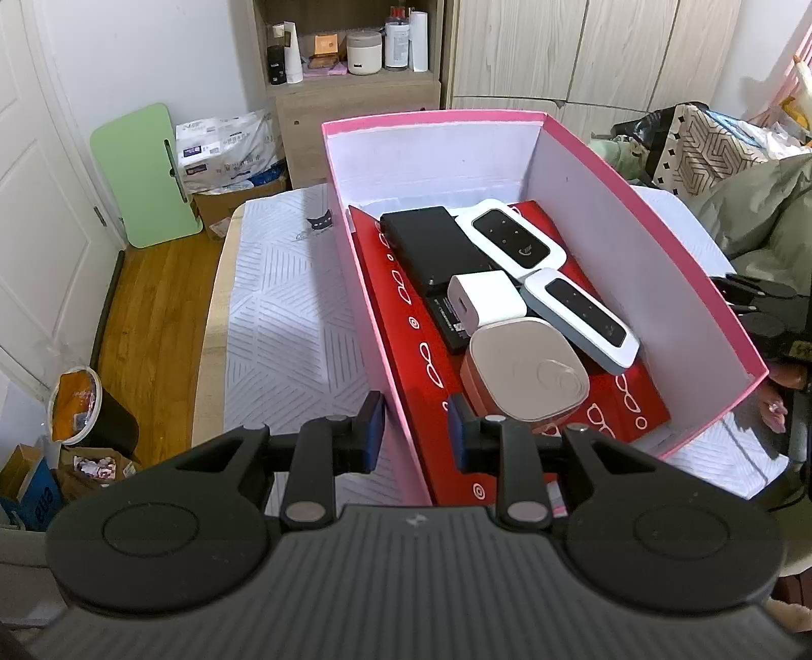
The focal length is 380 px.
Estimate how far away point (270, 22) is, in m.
0.82
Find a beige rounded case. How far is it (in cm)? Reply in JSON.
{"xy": [528, 371], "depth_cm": 22.4}
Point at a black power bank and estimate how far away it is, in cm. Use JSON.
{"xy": [432, 239], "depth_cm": 30.3}
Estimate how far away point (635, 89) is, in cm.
94.3
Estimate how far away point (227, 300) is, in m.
0.29
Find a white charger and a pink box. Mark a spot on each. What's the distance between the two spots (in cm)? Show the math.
White charger: pixel (485, 300), depth ≈ 25.5 cm
Pink box: pixel (635, 224), depth ≈ 23.8 cm
Difference in the image plane ≈ 12.6 cm
Depth difference = 25.5 − 23.8 = 1.7 cm
Total distance = √(difference in the image plane² + depth difference²) = √(12.6² + 1.7²) = 12.7 cm
